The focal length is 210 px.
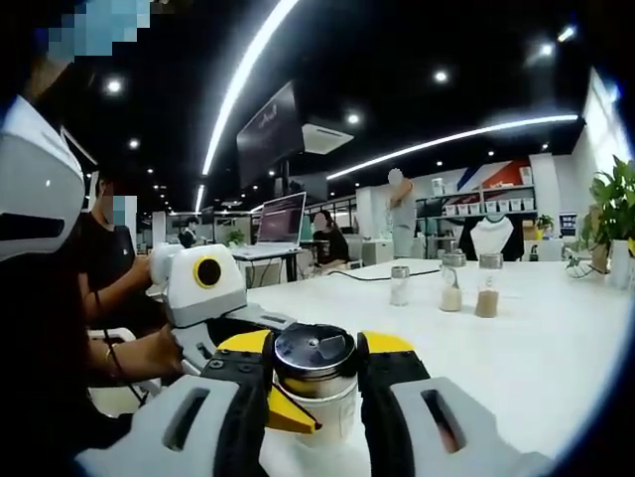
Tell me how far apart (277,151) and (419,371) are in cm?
92.6

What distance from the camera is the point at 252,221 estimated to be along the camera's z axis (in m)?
5.158

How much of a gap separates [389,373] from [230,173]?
5.776 m

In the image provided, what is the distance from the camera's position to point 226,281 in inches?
6.74

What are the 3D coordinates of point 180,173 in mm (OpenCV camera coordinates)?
(-3516, -1686, 4411)

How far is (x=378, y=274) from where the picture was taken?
2.742ft

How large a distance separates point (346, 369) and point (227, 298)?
12.8 cm

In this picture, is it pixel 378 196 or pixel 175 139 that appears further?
pixel 378 196

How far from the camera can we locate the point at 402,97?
8.057 ft

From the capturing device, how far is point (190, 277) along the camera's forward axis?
0.145 m

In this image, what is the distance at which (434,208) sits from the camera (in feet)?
11.381

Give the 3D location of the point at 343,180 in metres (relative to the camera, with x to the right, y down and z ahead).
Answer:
(0.796, -1.637, 5.712)

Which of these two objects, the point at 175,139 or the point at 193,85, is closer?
the point at 193,85

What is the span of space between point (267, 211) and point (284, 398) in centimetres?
108.2

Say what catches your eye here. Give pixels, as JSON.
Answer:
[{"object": "white desk", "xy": [556, 338]}]

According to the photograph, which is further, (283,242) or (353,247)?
(353,247)

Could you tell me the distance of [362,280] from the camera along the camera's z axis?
0.749 metres

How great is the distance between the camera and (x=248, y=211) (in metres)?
5.196
